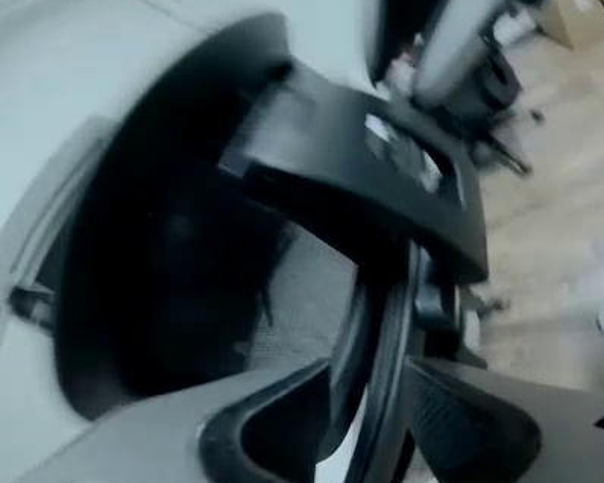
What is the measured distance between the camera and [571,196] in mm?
547

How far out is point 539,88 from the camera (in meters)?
0.80

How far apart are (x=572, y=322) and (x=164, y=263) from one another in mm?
1377

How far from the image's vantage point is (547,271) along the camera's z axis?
1.882ft

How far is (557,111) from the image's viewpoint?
66.8 centimetres

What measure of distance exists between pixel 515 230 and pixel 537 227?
0.355 feet

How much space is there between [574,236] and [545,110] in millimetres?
864

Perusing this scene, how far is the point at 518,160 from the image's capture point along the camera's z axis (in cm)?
78.2

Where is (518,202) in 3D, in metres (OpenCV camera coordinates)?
(1.020, -0.204, 0.779)

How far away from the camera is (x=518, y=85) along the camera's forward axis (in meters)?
0.60

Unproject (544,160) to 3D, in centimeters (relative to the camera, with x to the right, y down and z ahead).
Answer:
(117.3, -44.0, 70.4)

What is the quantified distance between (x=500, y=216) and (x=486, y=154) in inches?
18.69

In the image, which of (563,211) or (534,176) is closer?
(563,211)

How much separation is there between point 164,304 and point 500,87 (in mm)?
1416

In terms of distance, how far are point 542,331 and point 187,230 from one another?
1.30m

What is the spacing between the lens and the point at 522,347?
0.56m

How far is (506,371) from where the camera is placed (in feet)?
1.89

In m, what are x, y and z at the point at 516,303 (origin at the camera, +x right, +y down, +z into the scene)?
(0.854, 0.256, 0.646)

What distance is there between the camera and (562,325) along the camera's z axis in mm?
453
